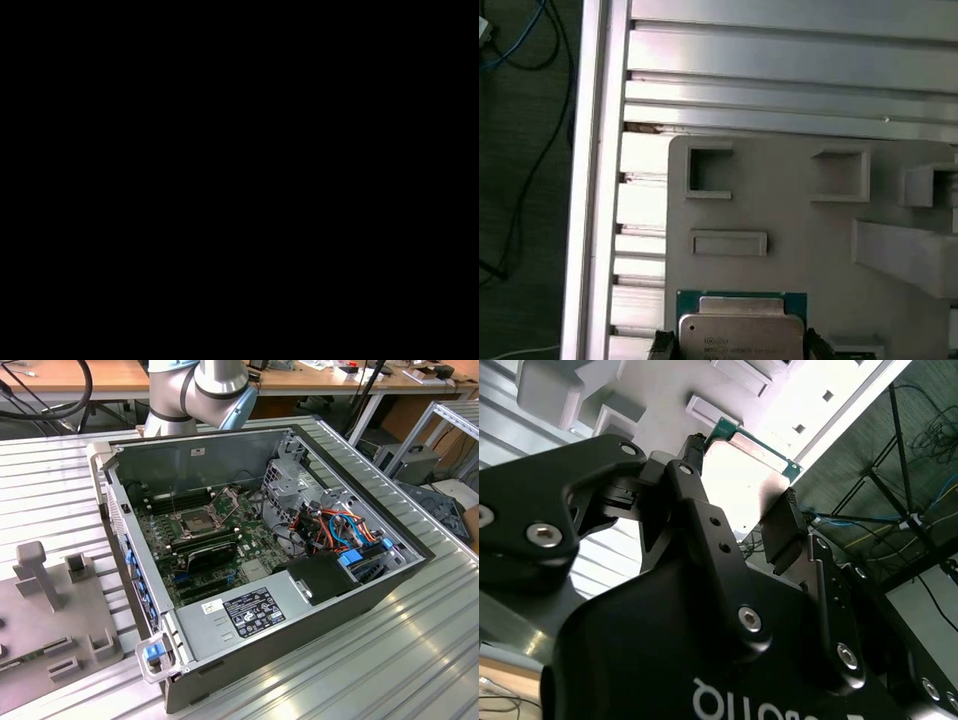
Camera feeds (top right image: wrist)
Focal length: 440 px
Give me the range from the camera to the grey moulded holder at (803, 216). 335 mm
I'd like the distance from the camera to pixel (635, 313). 341 mm
Find the distance between pixel (843, 231) and the camera. 335 mm
Does pixel (572, 217) fall at a range of less than 500 mm from the camera? yep
What's the range from the camera to pixel (823, 218)? 335 mm
How far would I have to move to get from the grey moulded holder at (803, 216) to pixel (942, 176) in a straight line? 102 mm
Give me the depth of pixel (918, 205). 309 mm
More than 640 mm between the camera and pixel (942, 176)? nope
